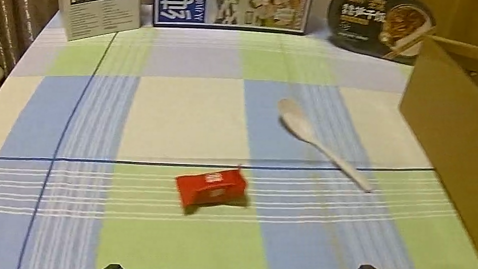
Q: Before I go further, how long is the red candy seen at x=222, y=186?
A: Around 0.063 m.
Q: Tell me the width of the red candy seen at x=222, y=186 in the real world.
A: Around 0.029 m.
